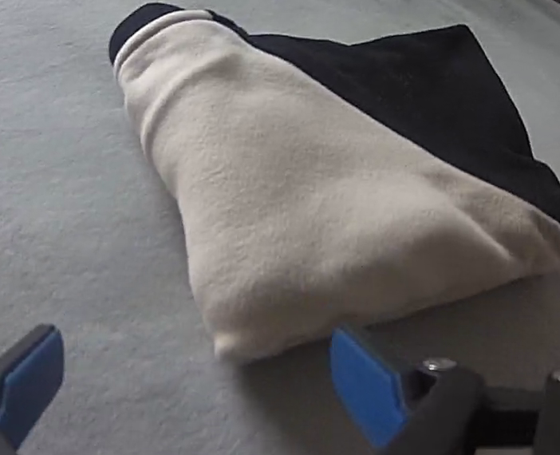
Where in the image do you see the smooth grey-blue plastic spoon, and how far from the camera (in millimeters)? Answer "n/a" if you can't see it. n/a
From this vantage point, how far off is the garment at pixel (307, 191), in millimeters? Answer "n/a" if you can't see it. ~227 millimetres
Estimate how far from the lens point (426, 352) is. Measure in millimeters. ~255 millimetres
